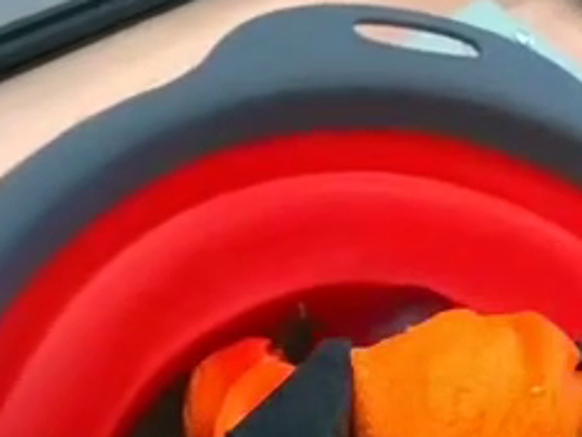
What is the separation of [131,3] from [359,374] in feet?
1.484

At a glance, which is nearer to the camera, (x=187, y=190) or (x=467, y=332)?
(x=467, y=332)

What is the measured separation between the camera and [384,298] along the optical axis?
20.5cm

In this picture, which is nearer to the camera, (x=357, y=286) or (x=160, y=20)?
(x=357, y=286)

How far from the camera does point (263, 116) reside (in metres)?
0.179

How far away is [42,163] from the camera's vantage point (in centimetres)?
15.1

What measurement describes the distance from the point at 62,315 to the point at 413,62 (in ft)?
0.316

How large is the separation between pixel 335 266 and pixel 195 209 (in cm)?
4.0

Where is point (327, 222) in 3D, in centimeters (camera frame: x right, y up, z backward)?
(1.0, -0.1, -19.9)

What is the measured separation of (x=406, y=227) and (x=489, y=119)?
0.114 ft

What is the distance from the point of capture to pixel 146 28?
0.518m

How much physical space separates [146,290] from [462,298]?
0.082m

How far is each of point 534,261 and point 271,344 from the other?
72 millimetres

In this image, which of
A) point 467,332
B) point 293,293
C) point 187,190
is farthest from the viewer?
point 293,293

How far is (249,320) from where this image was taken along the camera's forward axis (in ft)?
0.656

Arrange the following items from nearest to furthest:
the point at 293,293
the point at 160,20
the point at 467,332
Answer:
1. the point at 467,332
2. the point at 293,293
3. the point at 160,20

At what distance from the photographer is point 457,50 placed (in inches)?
7.94

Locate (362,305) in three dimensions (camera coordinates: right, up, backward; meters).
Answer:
(0.019, -0.023, -0.205)

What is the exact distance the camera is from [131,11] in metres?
0.509

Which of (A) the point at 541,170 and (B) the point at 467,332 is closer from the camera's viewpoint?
(B) the point at 467,332

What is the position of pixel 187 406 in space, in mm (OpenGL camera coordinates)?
(-23, -43, -186)

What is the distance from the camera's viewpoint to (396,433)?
0.088 m

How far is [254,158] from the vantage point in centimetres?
18.6
